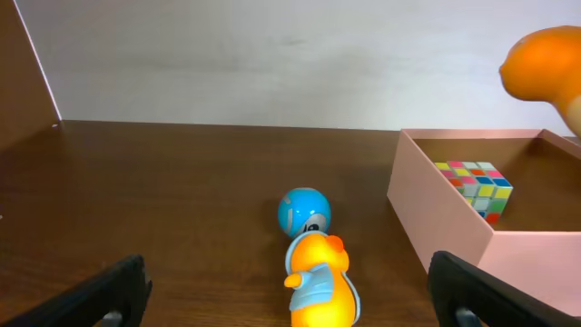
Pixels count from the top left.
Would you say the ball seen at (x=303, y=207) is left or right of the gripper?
Right.
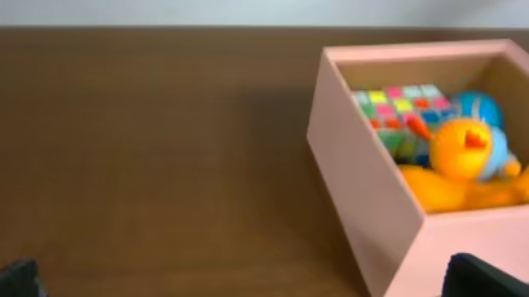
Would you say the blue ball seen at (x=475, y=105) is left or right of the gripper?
Right.
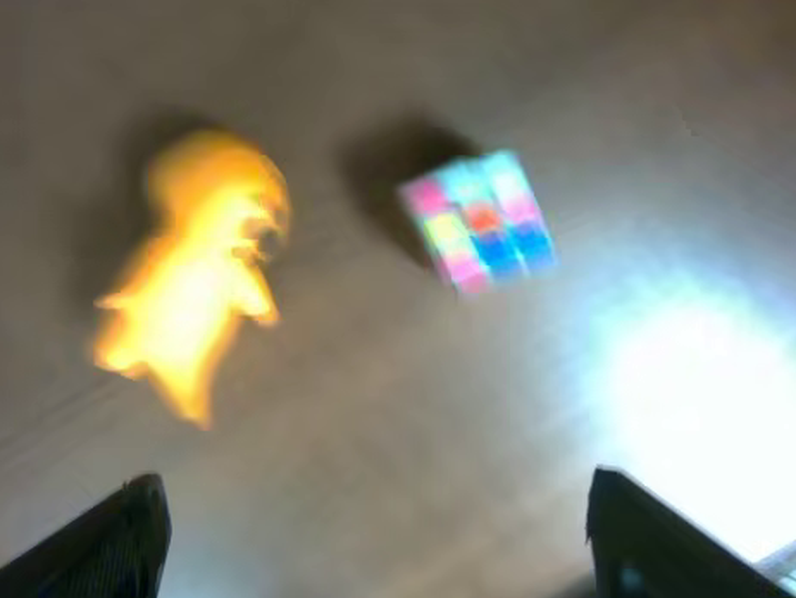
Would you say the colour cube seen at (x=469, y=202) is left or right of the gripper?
Right.
